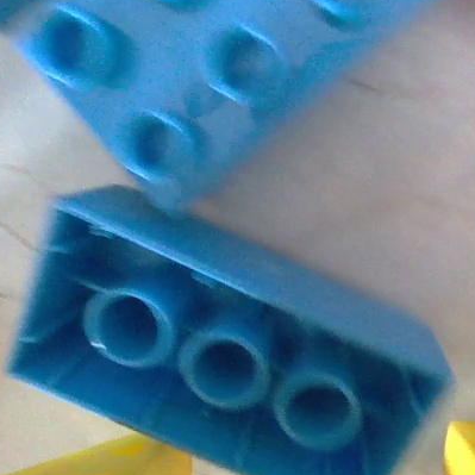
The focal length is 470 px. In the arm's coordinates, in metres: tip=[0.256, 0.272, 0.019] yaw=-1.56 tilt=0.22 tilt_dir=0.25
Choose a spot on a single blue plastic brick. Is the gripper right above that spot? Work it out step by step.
Single blue plastic brick: at (231, 352)
Spot straight below the gripper: (316, 447)
Error right in the picture ≈ -0.015 m
Error up in the picture ≈ 0.022 m
Picture right, in the arm's axes = (cos(yaw), sin(yaw)) = (cos(-1.56), sin(-1.56)) = (0.011, -1.000)
Picture up, in the arm's axes = (-sin(yaw), cos(yaw)) = (1.000, 0.011)
Move = error right · picture right + error up · picture up = -0.015 · (0.011, -1.000) + 0.022 · (1.000, 0.011) = (0.022, 0.015) m
Target = tip + move = (0.256, 0.272) + (0.022, 0.015) = (0.278, 0.287) m
Length of the move = √(0.022² + 0.015²) = 0.027 m
Lined up (within 0.02 m)? 0.027 ≥ 0.02, so no
